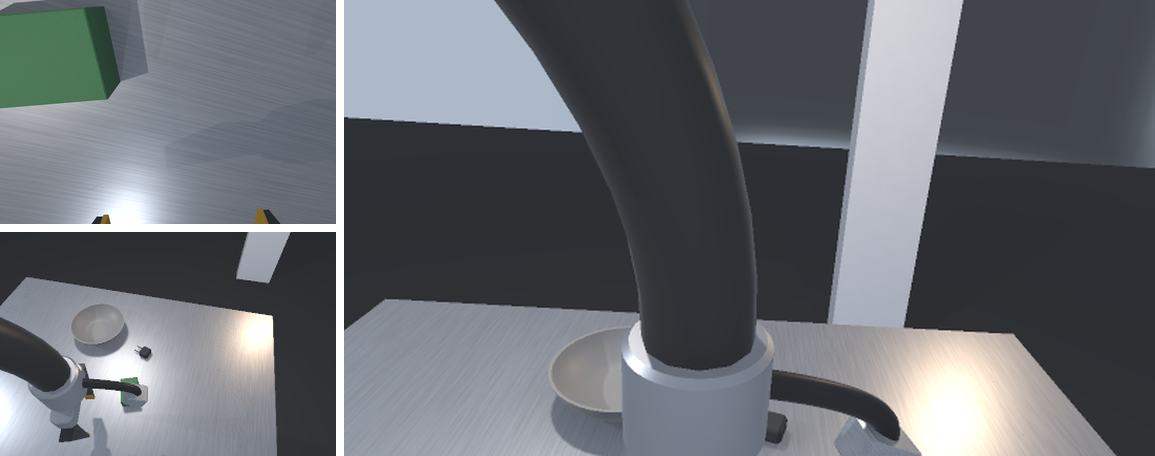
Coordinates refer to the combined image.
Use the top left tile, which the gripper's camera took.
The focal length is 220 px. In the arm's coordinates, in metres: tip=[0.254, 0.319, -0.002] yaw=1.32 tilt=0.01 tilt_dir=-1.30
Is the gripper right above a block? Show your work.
Block: at (50, 58)
Going straight down, the gripper lands at: (182, 163)
Error right in the image ≈ -0.051 m
Error up in the image ≈ 0.076 m
Image right, in the arm's axes = (cos(yaw), sin(yaw)) = (cos(1.32), sin(1.32)) = (0.248, 0.969)
Image up, in the arm's axes = (-sin(yaw), cos(yaw)) = (-0.969, 0.248)
Move = error right × image right + error up × image up = -0.051 × (0.248, 0.969) + 0.076 × (-0.969, 0.248) = (-0.086, -0.031) m
Goal = tip + move = (0.254, 0.319) + (-0.086, -0.031) = (0.168, 0.288) m
Length of the move = √((-0.086)² + (-0.031)²) = 0.091 m
Lined up (within 0.02 m)? 0.091 ≥ 0.02, so no
